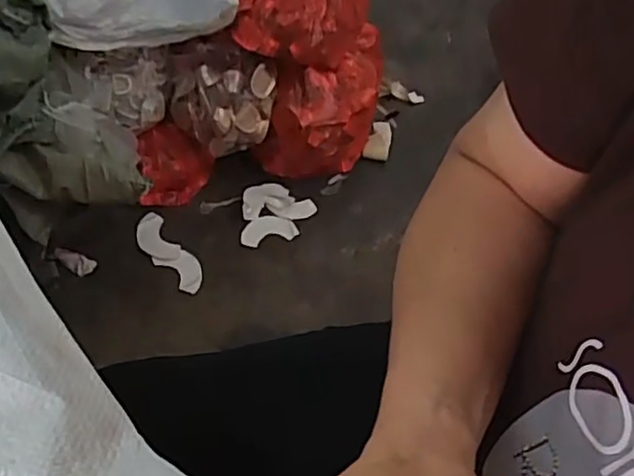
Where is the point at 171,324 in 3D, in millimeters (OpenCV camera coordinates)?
(-250, 149, 1093)

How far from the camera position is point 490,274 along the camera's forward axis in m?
0.279

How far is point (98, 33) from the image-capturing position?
1047 millimetres

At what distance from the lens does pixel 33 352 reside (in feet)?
1.003

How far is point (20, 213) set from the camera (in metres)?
0.965

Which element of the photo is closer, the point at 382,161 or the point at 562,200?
the point at 562,200

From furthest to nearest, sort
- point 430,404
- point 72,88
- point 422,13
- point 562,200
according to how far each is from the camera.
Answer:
point 422,13
point 72,88
point 562,200
point 430,404

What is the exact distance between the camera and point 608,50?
24.7cm

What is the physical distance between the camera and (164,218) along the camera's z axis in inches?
48.43

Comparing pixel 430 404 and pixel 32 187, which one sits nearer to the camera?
pixel 430 404

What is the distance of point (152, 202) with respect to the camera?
125.1cm

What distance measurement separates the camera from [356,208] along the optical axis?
1309 mm

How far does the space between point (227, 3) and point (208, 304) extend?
18.87 inches

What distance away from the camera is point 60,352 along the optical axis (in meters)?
0.321

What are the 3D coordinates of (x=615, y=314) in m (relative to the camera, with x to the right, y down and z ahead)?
(0.103, 0.028, 0.229)

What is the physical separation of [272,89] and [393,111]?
383mm

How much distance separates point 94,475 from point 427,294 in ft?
0.541

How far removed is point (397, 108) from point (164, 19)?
0.608 meters

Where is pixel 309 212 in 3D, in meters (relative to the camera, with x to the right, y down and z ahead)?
(-0.018, -0.045, 1.293)

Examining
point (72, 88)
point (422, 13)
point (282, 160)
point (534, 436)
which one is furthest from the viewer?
point (422, 13)

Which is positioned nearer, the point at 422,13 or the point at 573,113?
the point at 573,113

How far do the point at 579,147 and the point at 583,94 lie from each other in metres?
0.021

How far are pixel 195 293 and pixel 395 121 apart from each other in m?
0.617
